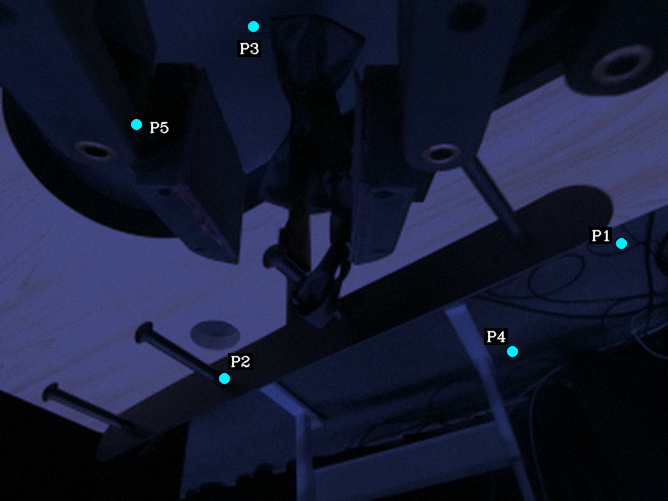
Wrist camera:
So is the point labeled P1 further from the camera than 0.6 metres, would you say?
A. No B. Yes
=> B
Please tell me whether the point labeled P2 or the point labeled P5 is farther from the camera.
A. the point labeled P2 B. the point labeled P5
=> A
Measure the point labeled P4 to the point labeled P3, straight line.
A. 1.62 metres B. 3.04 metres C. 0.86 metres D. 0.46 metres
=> A
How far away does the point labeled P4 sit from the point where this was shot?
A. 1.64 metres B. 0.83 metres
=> A
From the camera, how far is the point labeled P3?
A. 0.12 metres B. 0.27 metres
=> B
